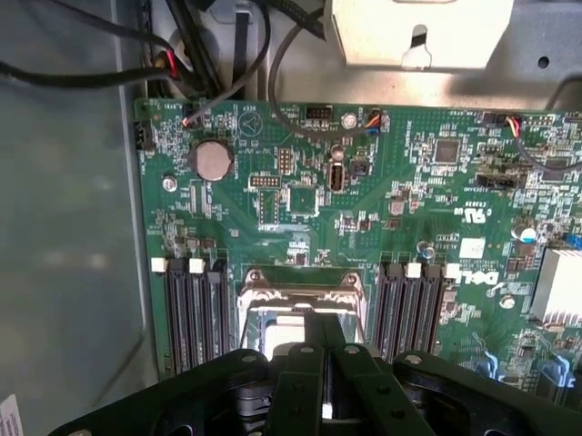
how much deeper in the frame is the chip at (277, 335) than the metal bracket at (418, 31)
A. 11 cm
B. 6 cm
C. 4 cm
A. 11 cm
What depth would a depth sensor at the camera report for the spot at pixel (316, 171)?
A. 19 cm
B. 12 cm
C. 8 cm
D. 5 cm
A. 19 cm
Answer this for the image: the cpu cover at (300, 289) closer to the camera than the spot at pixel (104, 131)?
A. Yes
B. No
B. No
